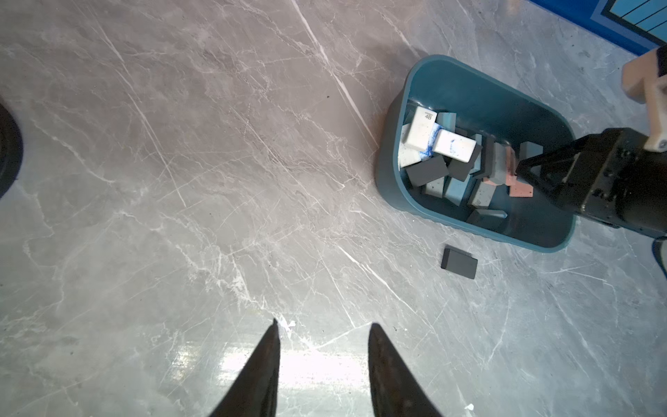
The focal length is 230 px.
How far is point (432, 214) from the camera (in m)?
0.223
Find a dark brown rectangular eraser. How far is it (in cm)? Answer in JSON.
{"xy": [459, 264], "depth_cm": 29.4}
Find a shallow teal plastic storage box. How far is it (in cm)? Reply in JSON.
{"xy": [496, 112], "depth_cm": 29.8}
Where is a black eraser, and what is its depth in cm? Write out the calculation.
Position in the image: (429, 170)
Endpoints: (409, 178), (445, 163)
Size in pixels = √((445 - 409)² + (178 - 163)²) = 39 px
True size ≈ 4.6 cm
Distance = focal length · true size / size in pixels = 230 · 4.6 / 39 = 27.1 cm
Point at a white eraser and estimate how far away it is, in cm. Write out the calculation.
Position in the image: (452, 145)
Endpoints: (436, 139), (472, 152)
Size in pixels = √((472 - 436)² + (152 - 139)²) = 38 px
True size ≈ 4.7 cm
Distance = focal length · true size / size in pixels = 230 · 4.7 / 38 = 28.4 cm
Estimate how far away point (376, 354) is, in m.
0.079
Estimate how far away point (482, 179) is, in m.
0.311
